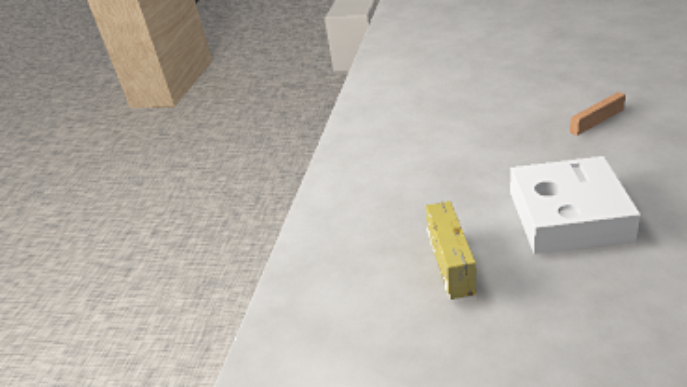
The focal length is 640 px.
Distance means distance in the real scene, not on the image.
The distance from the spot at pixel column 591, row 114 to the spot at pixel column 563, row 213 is 8.3 inches.
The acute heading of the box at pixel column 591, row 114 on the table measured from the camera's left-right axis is 33 deg.
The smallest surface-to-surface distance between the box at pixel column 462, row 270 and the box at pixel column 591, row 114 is 9.2 inches.
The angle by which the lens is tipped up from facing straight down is 55 deg.
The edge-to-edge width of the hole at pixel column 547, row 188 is 1.0 inches.
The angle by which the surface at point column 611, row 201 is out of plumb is 90 deg.
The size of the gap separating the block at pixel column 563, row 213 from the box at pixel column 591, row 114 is 3.8 inches.
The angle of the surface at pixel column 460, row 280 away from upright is 0 deg.
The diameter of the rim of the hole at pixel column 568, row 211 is 0.8 inches.
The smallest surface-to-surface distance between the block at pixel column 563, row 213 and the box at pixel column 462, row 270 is 2.7 inches.
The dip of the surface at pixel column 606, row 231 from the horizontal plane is 90 deg.
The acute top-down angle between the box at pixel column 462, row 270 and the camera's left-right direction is 84 deg.
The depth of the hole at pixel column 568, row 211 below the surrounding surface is 0.2 inches.
